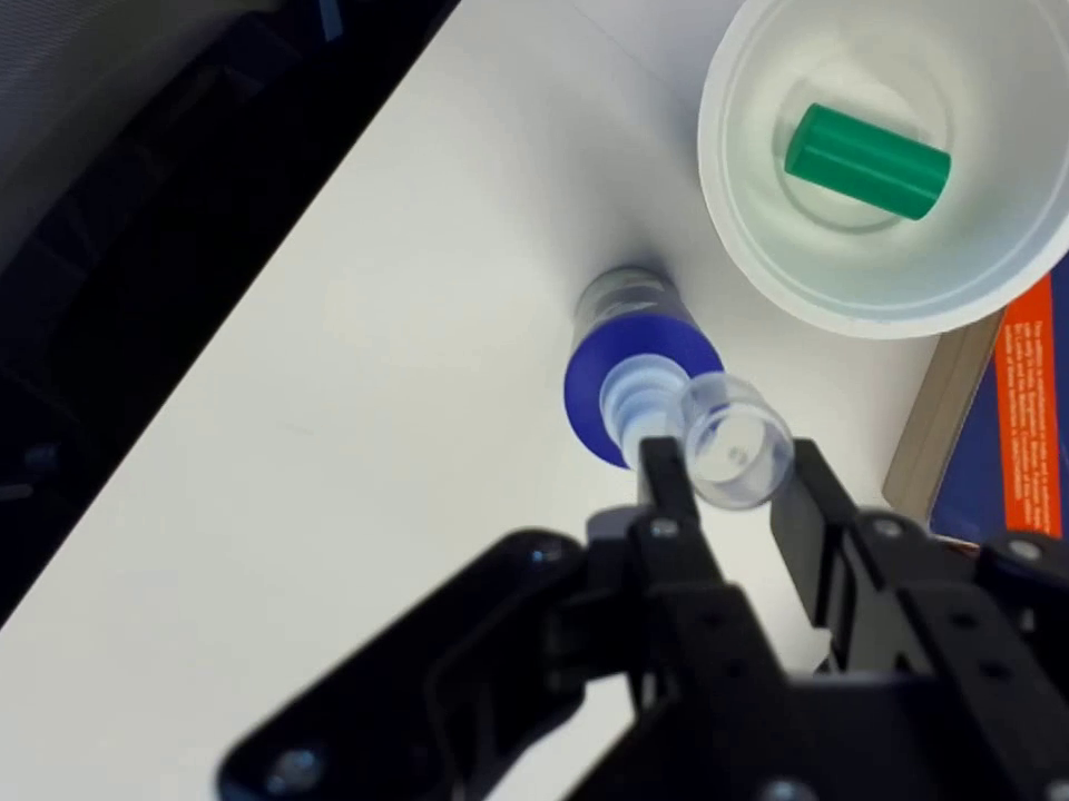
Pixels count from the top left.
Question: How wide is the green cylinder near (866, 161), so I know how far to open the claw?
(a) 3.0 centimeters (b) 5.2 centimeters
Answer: a

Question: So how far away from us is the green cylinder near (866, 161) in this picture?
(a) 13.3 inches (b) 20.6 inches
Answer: a

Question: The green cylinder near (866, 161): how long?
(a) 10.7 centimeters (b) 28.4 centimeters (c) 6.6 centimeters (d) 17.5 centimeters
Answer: c

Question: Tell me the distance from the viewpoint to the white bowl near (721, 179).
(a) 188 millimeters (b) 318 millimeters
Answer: b

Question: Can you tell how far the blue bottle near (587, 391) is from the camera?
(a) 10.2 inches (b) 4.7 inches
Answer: a

